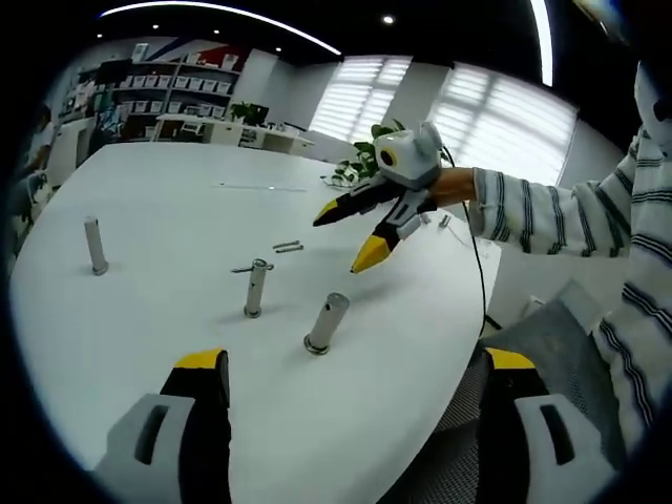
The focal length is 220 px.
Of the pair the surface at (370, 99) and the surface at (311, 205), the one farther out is the surface at (370, 99).
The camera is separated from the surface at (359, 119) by 3.0 m.
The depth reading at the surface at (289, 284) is 0.3 m.
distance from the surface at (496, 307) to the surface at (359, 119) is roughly 3.2 m
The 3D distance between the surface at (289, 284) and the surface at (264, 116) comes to 3.8 m.
